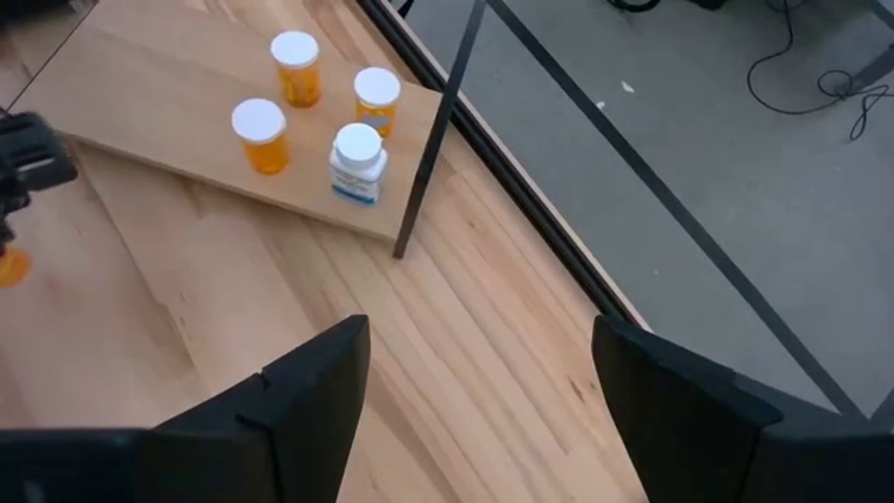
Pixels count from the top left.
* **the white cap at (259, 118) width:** 4.6 cm
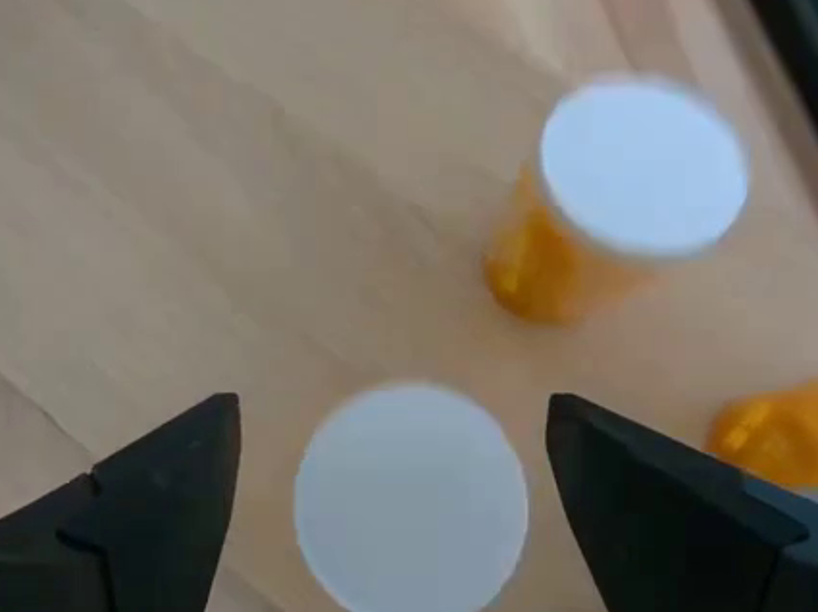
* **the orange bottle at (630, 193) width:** 4.2 cm
